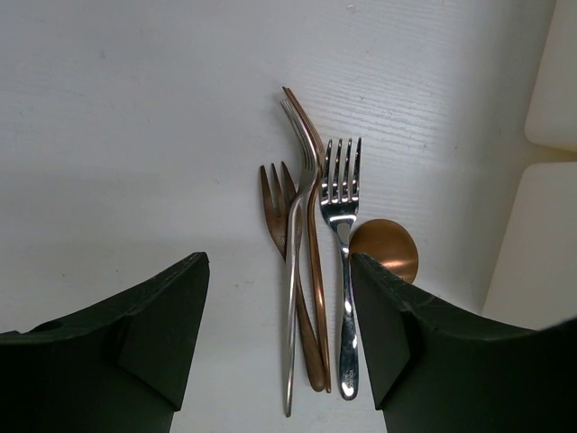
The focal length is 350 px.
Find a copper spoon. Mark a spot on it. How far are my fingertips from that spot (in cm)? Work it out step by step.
Where the fingertips would meet: pixel (277, 260), depth ≈ 14.9 cm
Copper spoon: pixel (383, 239), depth ≈ 24.5 cm
Forward = object depth - fingertip depth = 24.5 - 14.9 = 9.6 cm
Right of the fingertips ≈ 7.0 cm
Down from the fingertips ≈ -0.4 cm
Straight-line distance = sqrt(forward^2 + right^2 + down^2) = sqrt(9.6^2 + 7.0^2 + (-0.4)^2) = 11.9 cm
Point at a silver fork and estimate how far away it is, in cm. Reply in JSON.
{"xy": [339, 188], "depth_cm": 23.7}
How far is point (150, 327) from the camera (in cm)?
9.0
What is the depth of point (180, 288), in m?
0.115
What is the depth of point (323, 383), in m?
0.259
